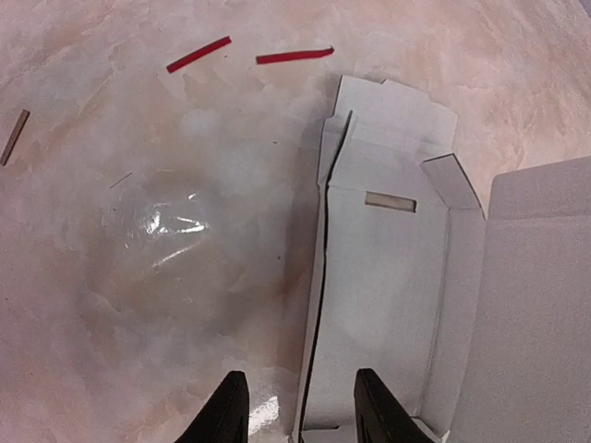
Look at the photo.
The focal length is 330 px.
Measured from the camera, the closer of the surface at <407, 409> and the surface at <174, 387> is the surface at <174, 387>.
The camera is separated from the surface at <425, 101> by 7in.
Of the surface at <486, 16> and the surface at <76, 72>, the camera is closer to the surface at <76, 72>.
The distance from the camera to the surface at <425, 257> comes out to 6in.
